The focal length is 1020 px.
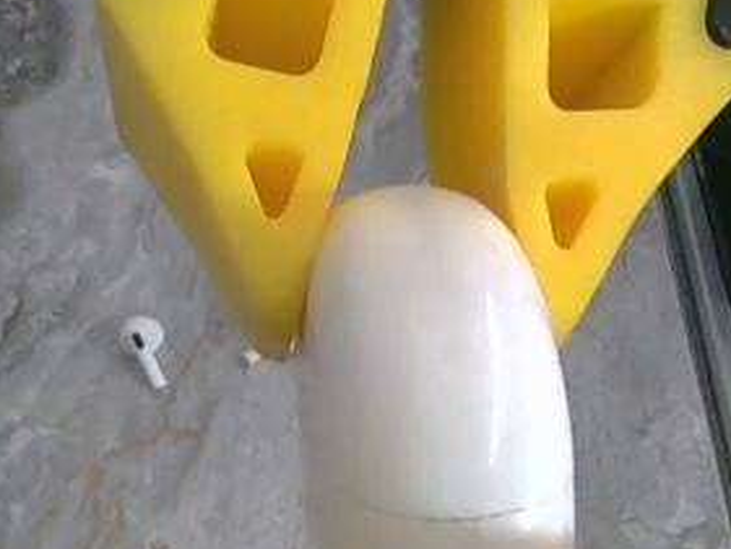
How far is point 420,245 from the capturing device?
0.090 metres

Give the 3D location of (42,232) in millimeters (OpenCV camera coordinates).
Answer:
(-135, -17, 426)

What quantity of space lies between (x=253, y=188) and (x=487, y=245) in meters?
0.022

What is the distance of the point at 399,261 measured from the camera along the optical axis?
89 millimetres

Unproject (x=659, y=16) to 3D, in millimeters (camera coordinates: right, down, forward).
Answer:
(31, -27, 106)

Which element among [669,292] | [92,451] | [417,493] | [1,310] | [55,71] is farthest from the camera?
[55,71]

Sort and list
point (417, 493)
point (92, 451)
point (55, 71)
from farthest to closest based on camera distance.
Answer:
point (55, 71) → point (92, 451) → point (417, 493)

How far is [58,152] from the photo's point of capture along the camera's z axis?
458mm

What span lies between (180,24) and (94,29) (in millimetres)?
455

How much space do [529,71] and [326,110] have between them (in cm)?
2.4

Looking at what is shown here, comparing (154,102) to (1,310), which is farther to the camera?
(1,310)

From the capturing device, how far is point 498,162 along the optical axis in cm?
10.4

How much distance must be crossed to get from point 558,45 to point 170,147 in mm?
44

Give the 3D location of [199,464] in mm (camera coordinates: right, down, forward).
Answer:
(-59, 68, 362)

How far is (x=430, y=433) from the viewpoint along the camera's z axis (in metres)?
0.085

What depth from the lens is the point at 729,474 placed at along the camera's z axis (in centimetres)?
38.4

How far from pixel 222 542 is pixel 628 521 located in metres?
0.143

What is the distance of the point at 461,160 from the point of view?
0.114 meters

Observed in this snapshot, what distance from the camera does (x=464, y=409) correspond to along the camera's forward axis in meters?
0.086

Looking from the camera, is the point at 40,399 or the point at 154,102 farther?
the point at 40,399

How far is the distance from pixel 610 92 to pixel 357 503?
5.5cm

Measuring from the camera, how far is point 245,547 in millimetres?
343

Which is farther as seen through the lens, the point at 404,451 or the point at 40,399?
the point at 40,399
